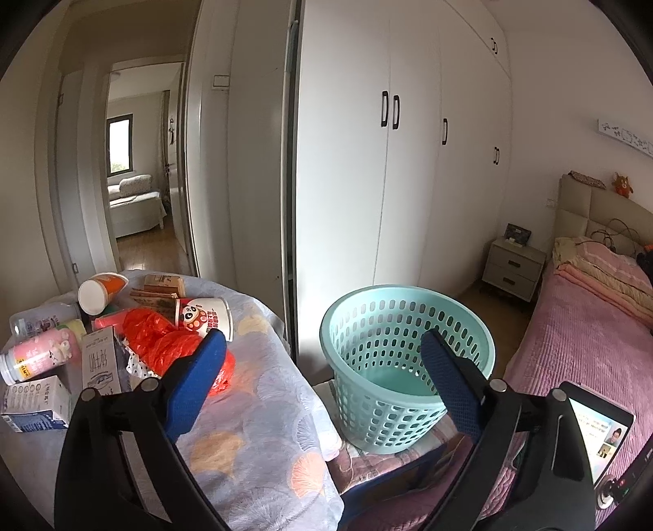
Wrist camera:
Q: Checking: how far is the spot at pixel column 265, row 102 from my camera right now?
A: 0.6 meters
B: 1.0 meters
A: A
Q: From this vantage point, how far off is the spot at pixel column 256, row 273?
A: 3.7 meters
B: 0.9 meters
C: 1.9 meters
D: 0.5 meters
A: B
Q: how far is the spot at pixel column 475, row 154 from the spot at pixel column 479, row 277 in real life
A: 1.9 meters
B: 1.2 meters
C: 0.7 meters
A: B
